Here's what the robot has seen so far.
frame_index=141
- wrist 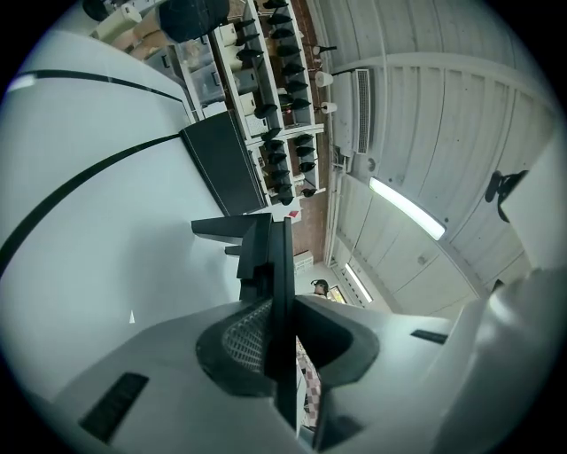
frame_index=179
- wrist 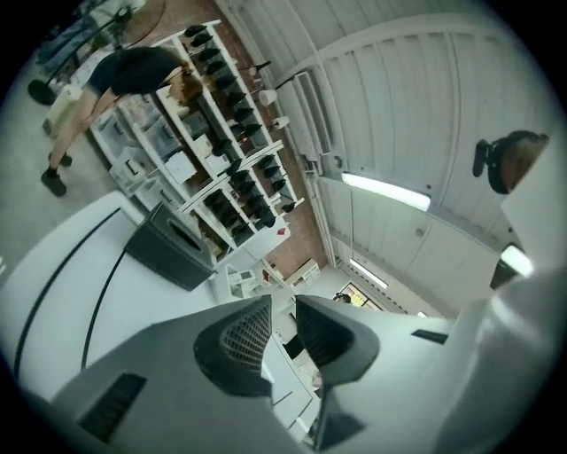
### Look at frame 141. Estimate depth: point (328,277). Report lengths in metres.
5.16 m

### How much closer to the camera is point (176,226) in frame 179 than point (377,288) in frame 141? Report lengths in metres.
2.39 m

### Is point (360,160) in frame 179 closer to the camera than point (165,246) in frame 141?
nope

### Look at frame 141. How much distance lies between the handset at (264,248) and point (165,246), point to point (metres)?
0.09 m

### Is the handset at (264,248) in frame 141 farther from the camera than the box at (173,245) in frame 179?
nope

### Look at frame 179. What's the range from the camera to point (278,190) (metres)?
2.03 m

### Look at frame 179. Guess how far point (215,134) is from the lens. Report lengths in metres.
1.77 m

